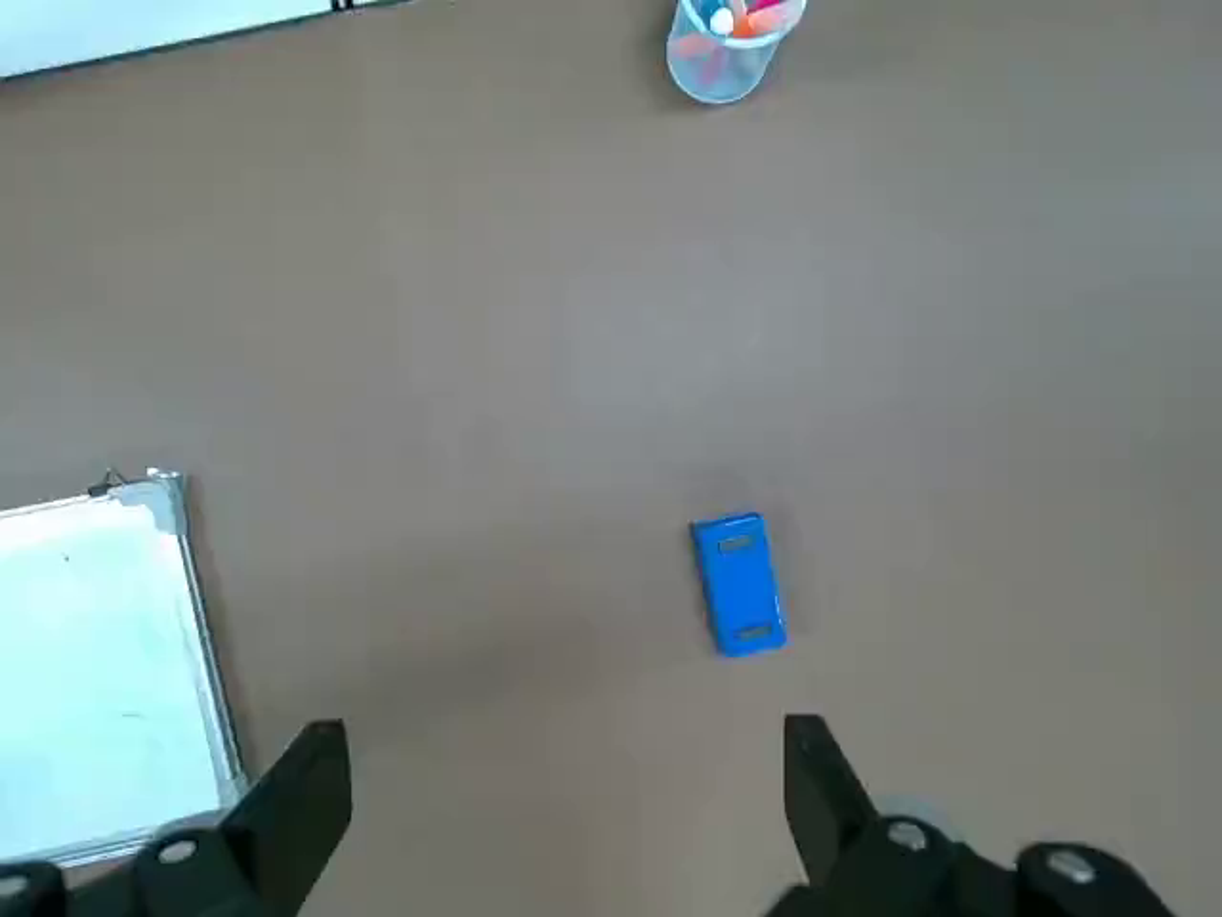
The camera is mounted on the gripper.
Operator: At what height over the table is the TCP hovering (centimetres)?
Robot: about 44.9 centimeters
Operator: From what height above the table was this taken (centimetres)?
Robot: about 60.2 centimeters
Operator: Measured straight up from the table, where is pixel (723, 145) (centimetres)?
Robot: about 0.0 centimeters
